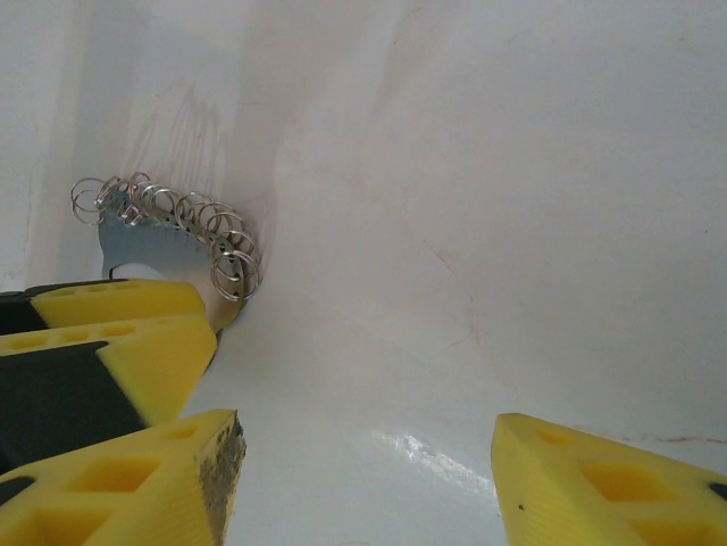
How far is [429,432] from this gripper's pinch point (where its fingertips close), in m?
0.059

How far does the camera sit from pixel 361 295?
0.164 meters

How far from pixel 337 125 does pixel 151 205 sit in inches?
5.11

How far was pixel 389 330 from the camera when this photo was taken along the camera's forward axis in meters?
0.156

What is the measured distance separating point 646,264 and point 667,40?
5.6 centimetres

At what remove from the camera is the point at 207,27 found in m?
0.225

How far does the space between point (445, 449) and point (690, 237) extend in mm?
91

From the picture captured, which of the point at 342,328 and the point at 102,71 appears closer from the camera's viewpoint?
the point at 342,328

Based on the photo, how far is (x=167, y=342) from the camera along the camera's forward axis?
0.141m

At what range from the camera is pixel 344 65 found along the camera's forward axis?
0.562 ft

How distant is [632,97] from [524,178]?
3.3cm

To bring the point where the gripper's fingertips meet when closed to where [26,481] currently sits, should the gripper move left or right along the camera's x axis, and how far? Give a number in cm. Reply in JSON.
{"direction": "left", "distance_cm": 4.9}

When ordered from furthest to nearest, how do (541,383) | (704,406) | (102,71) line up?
(102,71), (541,383), (704,406)

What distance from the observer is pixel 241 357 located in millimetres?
202

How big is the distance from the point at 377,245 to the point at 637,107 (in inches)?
3.41

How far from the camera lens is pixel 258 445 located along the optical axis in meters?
0.194

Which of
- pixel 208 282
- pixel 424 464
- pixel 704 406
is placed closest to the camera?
pixel 704 406

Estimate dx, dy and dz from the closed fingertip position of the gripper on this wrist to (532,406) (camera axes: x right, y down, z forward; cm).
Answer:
(4.8, 0.5, 3.3)

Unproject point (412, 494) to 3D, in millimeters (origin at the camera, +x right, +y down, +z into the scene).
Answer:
(17, 74, 149)

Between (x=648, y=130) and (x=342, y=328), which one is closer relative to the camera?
(x=648, y=130)

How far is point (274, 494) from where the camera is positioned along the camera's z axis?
187 mm

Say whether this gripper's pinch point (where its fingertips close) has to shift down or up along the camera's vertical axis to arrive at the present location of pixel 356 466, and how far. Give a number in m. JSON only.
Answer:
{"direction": "down", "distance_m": 0.037}

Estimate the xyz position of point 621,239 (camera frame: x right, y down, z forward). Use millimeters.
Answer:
(68, -9, 115)

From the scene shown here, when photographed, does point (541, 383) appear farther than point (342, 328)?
No

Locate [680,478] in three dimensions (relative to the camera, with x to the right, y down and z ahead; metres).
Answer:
(0.047, 0.030, 0.065)

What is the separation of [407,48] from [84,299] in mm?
156

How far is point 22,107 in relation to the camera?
380 millimetres
